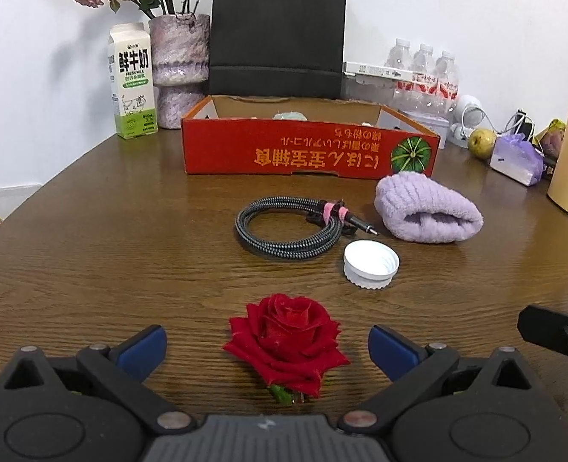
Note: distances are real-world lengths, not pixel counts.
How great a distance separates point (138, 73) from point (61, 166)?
43.9cm

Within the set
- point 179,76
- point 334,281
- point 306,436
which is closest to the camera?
point 306,436

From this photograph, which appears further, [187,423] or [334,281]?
[334,281]

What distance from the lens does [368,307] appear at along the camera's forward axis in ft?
0.665

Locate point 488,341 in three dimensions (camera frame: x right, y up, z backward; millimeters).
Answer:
(142, -73, -176)

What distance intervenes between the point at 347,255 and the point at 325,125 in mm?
195

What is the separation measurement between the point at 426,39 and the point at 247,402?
0.811m

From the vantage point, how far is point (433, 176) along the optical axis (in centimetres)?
44.7

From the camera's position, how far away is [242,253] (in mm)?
248

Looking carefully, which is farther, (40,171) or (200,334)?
(40,171)

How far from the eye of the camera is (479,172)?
503 mm

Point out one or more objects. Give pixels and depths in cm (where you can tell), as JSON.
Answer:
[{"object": "folded lilac fleece cloth", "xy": [427, 208], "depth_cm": 25.5}, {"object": "shallow red cardboard box", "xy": [308, 146], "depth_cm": 37.2}, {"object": "white bottle cap", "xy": [372, 266], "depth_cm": 21.7}, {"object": "coiled braided cable", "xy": [291, 232]}, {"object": "brown wooden desk", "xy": [99, 264], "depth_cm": 22.4}]

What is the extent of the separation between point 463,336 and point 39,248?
1.188ft

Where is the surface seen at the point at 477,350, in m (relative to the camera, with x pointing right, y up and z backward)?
(0.128, -0.075, -0.170)

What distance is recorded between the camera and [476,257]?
0.867 ft

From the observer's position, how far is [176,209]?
1.007 ft

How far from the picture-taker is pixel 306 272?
23.1cm

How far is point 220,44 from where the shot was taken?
52.6 centimetres
